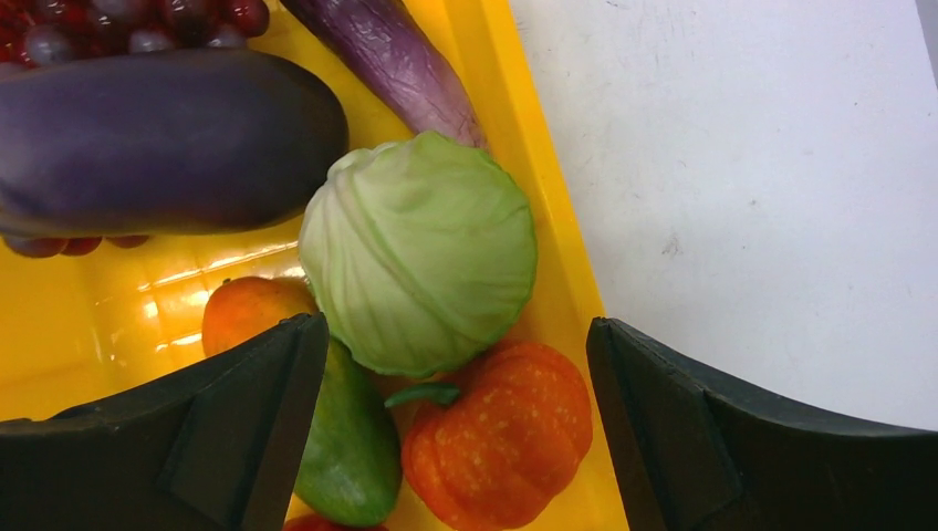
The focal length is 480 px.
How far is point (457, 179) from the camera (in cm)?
17.4
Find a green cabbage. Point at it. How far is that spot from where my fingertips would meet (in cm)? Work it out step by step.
Where the fingertips would meet: pixel (455, 323), depth ≈ 14.9 cm
Green cabbage: pixel (418, 242), depth ≈ 16.6 cm
Ahead = object depth - fingertip depth = 16.6 - 14.9 = 1.7 cm
Right of the fingertips ≈ -1.3 cm
Down from the fingertips ≈ -2.6 cm
Distance = √(ahead² + right² + down²) = √(1.7² + (-1.3)² + (-2.6)²) = 3.4 cm
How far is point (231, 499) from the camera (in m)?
0.09
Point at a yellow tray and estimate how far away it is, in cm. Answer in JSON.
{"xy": [98, 323], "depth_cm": 23.3}
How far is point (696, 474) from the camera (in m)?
0.08
